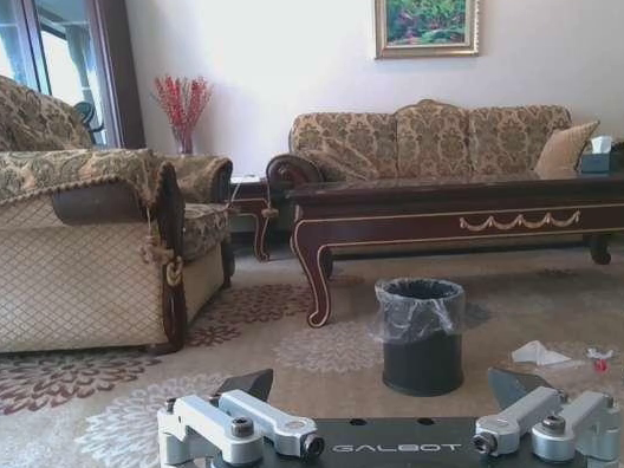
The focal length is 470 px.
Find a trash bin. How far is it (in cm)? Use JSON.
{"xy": [420, 320], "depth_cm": 117.7}
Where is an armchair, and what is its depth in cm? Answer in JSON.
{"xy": [104, 249], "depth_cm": 144.7}
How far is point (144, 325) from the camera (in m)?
1.51
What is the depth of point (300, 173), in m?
2.80
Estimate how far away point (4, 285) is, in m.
1.45
